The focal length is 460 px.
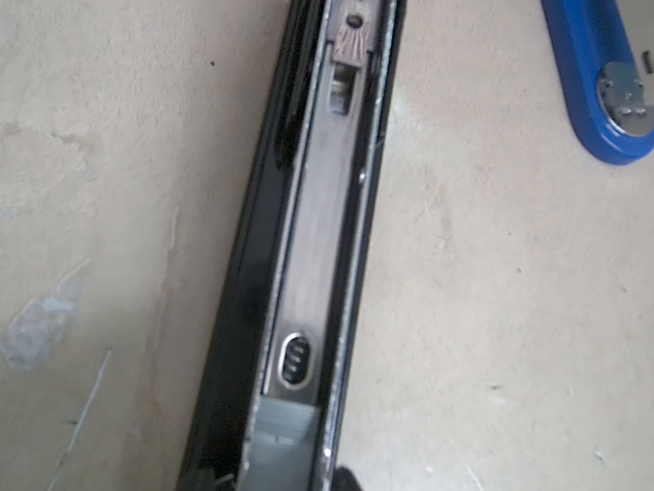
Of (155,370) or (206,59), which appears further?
(206,59)

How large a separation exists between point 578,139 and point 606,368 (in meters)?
0.079

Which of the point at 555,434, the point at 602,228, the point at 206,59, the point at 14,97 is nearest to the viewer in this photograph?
the point at 14,97

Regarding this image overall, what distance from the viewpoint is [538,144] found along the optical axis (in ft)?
0.588

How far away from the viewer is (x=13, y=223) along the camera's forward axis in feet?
0.350

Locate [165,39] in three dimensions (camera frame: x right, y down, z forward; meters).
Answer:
(-0.049, -0.058, 0.131)

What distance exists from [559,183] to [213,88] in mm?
129

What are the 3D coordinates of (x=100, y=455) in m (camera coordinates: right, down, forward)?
(-0.056, 0.048, 0.106)

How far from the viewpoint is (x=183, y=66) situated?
0.131 meters

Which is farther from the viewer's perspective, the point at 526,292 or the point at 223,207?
the point at 526,292

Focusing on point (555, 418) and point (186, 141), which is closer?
point (186, 141)

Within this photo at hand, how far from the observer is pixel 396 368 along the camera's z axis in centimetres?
14.0

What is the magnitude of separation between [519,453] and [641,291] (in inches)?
3.07

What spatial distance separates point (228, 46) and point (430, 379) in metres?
0.113

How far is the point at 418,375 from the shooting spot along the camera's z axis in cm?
14.2

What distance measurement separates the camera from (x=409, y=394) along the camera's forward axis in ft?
0.459

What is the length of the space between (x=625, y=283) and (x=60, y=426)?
19.0cm

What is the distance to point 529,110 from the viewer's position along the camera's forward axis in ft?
0.593

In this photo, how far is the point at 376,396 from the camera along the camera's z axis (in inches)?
5.34

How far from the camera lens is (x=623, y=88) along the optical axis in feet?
0.599

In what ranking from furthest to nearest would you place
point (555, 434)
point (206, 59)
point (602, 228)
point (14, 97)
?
1. point (602, 228)
2. point (555, 434)
3. point (206, 59)
4. point (14, 97)

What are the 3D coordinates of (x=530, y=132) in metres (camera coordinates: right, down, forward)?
(0.073, -0.039, 0.179)

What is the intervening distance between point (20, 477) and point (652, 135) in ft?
0.757
